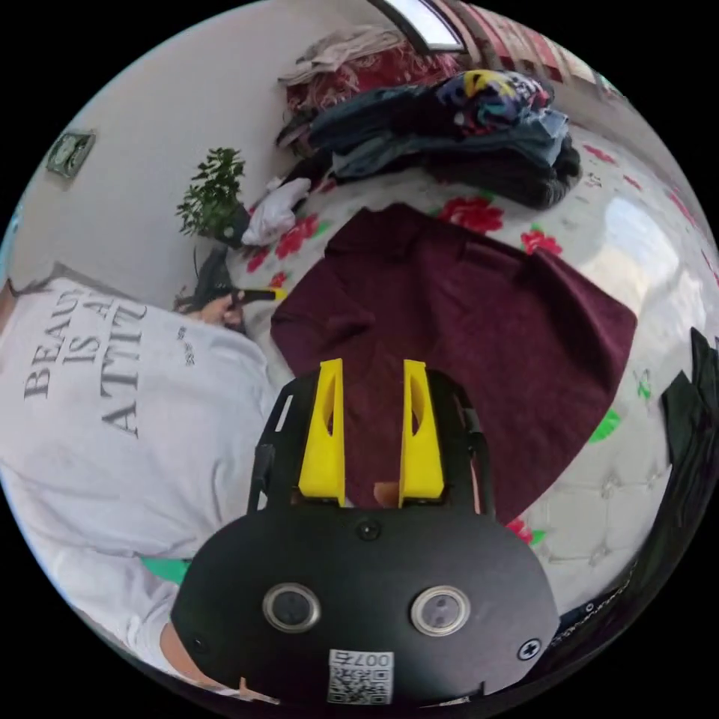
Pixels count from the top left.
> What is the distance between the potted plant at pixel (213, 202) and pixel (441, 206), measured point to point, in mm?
Roughly 900 millimeters in a straight line.
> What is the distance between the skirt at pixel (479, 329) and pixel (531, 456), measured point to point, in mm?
Roughly 204 millimeters in a straight line.
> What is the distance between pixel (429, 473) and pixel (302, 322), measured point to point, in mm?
Roughly 490 millimeters in a straight line.
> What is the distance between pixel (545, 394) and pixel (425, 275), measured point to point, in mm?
Roughly 289 millimeters in a straight line.
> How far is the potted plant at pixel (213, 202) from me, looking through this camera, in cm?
That's 62.2 centimeters.
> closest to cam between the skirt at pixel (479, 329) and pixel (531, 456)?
Pixel (531, 456), it seems.
